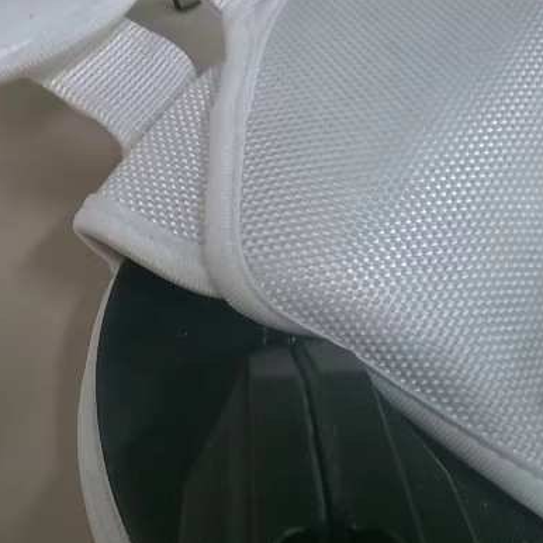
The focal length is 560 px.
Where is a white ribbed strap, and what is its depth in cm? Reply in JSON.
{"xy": [123, 80], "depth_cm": 11.5}
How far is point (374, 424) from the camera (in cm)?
6.5
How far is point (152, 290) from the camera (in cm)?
9.5
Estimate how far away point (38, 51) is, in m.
0.11
